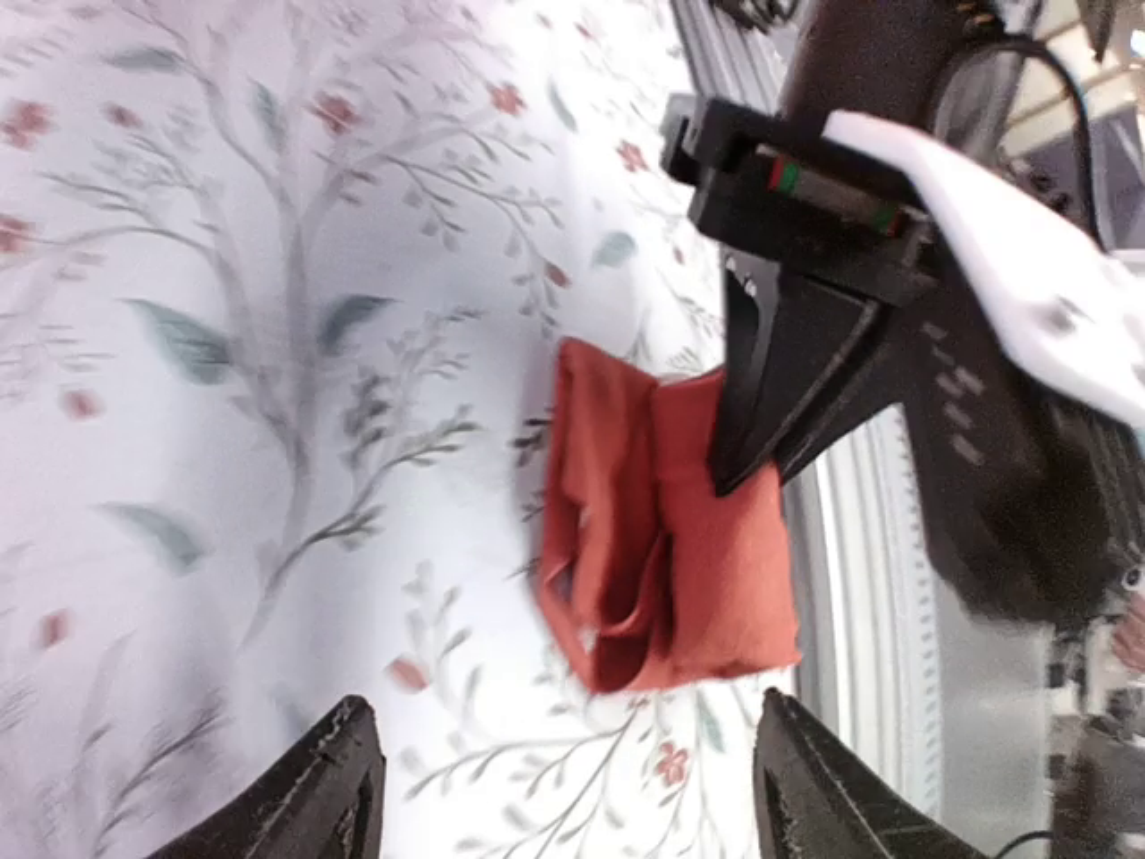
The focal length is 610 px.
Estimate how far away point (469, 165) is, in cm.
19.2
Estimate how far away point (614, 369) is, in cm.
19.1
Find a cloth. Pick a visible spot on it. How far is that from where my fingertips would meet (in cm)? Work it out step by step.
Where the fingertips would meet: pixel (569, 729), depth ≈ 9.4 cm
Cloth: pixel (666, 577), depth ≈ 17.4 cm
Ahead = object depth - fingertip depth = 17.4 - 9.4 = 8.0 cm
Right of the fingertips ≈ 2.9 cm
Down from the fingertips ≈ -0.6 cm
Distance = sqrt(ahead^2 + right^2 + down^2) = sqrt(8.0^2 + 2.9^2 + (-0.6)^2) = 8.5 cm
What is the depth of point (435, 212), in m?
0.179
